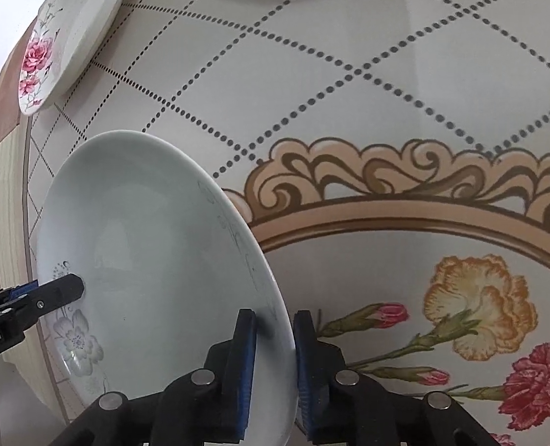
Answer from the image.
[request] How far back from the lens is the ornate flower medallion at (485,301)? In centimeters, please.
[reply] 9.5 cm
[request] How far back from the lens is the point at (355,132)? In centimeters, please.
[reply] 11.5 cm
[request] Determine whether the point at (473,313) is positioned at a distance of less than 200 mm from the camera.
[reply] yep
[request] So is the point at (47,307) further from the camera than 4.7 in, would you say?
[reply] yep
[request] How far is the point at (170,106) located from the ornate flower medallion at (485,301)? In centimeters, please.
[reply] 18.2 cm
